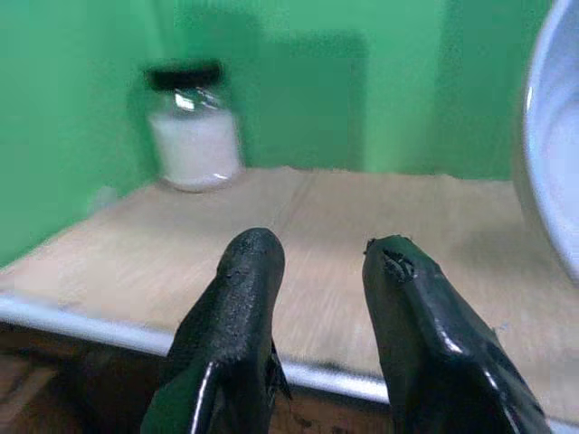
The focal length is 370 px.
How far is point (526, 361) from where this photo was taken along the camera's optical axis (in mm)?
233

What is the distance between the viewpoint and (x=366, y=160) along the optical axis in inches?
18.86

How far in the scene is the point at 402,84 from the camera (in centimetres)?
42.4

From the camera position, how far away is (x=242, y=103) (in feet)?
1.618

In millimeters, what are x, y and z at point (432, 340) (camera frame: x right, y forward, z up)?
(23, 60, -20)

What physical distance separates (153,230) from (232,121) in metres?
0.172

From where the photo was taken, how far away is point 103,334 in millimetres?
274

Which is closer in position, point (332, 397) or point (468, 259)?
point (332, 397)

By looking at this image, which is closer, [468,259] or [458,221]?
[468,259]

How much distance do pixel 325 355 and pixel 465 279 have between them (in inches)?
5.50

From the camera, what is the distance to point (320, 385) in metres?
0.225

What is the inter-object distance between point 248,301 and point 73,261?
0.350m

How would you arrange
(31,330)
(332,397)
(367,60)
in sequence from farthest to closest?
(367,60)
(31,330)
(332,397)

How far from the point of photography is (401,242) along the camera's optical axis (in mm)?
87

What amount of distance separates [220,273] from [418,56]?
0.411m

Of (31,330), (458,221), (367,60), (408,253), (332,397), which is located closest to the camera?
(408,253)

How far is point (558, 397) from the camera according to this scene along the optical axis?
0.211m

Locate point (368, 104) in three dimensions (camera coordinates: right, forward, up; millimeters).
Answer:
(93, 445, 137)

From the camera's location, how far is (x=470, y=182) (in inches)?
17.51

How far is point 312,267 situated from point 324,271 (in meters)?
0.012

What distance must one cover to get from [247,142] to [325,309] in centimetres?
30.9

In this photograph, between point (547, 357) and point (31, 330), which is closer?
point (547, 357)

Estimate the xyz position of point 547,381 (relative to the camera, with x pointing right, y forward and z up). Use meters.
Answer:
(0.155, 0.220, -0.100)
